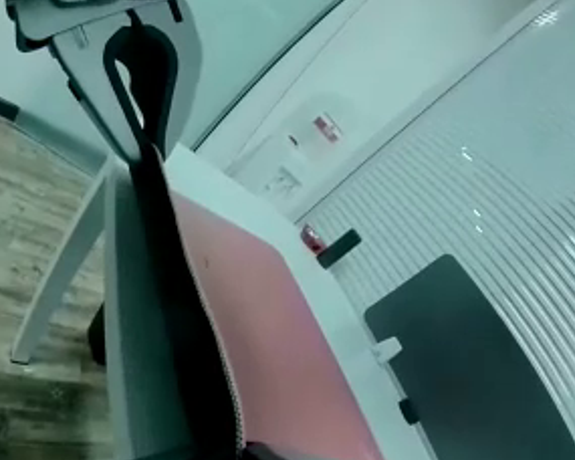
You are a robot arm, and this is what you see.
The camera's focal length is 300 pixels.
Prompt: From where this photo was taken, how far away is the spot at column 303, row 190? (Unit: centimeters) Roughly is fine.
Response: 223

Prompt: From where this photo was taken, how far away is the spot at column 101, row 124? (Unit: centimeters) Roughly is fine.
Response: 17

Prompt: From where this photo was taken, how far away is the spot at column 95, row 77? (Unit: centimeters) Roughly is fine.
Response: 16

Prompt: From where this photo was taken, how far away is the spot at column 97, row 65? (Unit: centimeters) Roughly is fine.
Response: 16

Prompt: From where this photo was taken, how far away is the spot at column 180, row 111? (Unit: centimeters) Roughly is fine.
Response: 20

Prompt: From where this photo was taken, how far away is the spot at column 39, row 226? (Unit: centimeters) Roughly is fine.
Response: 103

